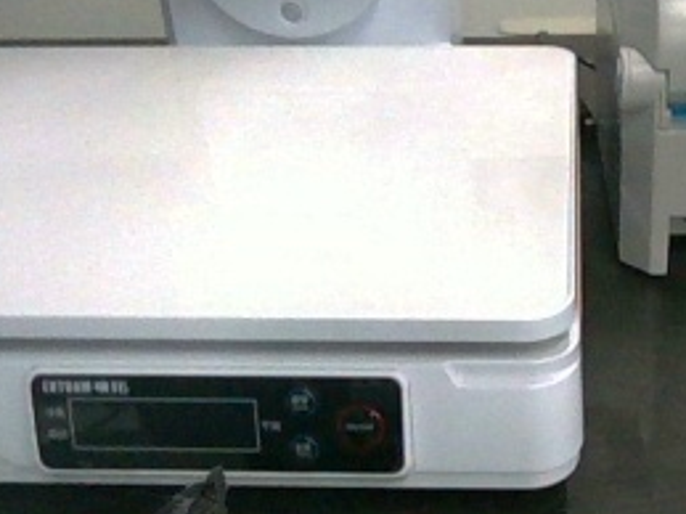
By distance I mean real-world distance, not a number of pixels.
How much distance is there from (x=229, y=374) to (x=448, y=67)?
0.260 metres

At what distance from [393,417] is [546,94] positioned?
227mm

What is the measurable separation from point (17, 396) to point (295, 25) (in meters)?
0.349

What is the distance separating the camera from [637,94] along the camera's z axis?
48.5 centimetres

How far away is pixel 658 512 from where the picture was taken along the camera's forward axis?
0.393 metres

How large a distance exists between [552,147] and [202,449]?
0.670 feet

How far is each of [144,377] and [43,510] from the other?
0.079 meters

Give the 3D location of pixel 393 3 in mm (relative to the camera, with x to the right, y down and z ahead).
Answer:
(33, -157, 673)

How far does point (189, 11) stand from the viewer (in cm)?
70.4

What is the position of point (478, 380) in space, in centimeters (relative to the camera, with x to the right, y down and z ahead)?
(4.7, 4.3, 37.2)

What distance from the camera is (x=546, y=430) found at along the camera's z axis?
37.8cm

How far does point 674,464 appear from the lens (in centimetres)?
41.4

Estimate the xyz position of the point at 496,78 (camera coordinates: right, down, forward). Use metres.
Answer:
(0.081, -0.094, 0.560)

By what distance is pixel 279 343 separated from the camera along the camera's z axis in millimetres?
379

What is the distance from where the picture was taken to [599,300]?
52.3cm

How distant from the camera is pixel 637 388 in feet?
1.505

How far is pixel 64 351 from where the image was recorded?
394 mm
